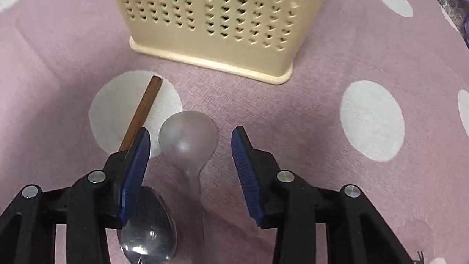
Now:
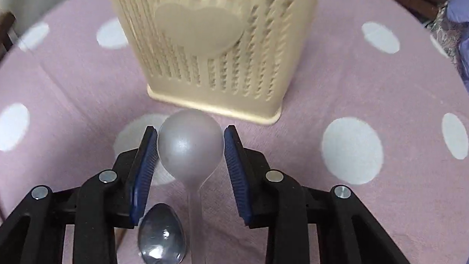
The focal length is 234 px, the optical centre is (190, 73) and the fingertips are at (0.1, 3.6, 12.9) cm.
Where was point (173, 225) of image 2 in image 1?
[159, 214]
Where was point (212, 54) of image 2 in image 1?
out of view
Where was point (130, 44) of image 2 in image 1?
out of view
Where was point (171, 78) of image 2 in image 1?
[158, 24]
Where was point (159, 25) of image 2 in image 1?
out of view
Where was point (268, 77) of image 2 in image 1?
[283, 20]
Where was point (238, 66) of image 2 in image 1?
[245, 4]
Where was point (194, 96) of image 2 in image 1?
[186, 47]
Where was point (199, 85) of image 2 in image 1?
[192, 32]
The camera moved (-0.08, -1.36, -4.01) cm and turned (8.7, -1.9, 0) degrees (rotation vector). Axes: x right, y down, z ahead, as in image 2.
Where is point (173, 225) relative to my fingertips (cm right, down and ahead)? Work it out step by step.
Same point in image 1: (159, 214)
Lens distortion: too large to triangulate
Depth by eye ≈ 13.5 cm
Right of the camera ≈ -1.2 cm
Down from the camera ≈ 10.4 cm
From the fingertips = (right, down, depth) − fingertips = (-1.2, 10.4, 13.5) − (0.1, 3.6, 12.9) = (-1.3, 6.8, 0.6) cm
Would closing now pinch that exact spot? no
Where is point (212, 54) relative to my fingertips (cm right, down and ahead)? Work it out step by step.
Same point in image 1: out of view, so can't triangulate
Depth by eye ≈ 15.6 cm
Right of the camera = (x − centre x) × depth / focal length = (212 − 190) × 15.6 / 234 = 1.5 cm
Down from the camera = (y − centre y) × depth / focal length = (54 − 73) × 15.6 / 234 = -1.3 cm
From the fingertips = (right, down, depth) − fingertips = (1.5, -1.3, 15.6) − (0.1, 3.6, 12.9) = (1.4, -4.9, 2.7) cm
Would closing now pinch that exact spot? no
